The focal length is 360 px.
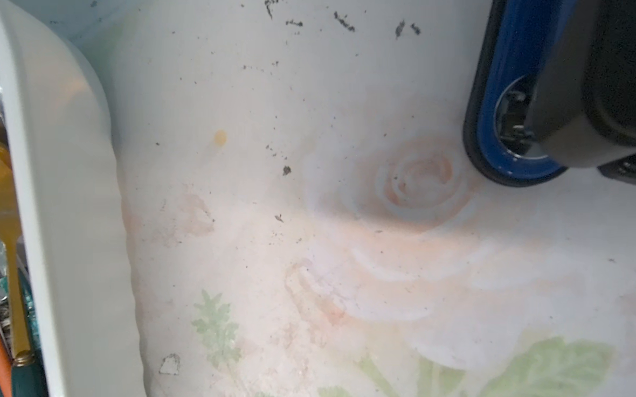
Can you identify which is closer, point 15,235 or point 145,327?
point 15,235

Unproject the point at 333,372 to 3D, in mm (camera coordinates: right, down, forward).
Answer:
(6, 75, 166)

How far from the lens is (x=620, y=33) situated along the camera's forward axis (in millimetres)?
99

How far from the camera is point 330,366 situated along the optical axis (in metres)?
0.166

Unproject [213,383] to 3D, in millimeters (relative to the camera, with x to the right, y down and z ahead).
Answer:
(-52, 84, 168)

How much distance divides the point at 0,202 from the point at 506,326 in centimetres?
21.7

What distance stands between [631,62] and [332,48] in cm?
9.3

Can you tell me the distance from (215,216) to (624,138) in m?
0.137

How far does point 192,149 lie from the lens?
6.30 inches

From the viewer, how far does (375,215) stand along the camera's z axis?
0.525 feet

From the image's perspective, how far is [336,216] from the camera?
16.1 cm

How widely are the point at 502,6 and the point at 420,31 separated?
0.029 metres

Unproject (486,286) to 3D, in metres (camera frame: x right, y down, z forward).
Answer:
(0.068, 0.035, 0.161)

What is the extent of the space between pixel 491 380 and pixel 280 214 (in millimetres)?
112

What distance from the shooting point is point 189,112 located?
0.159 m

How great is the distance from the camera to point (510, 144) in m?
0.148

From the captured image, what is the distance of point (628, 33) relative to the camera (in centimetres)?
9.9

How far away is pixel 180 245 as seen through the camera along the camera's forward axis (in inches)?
6.44

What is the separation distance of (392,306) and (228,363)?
81mm
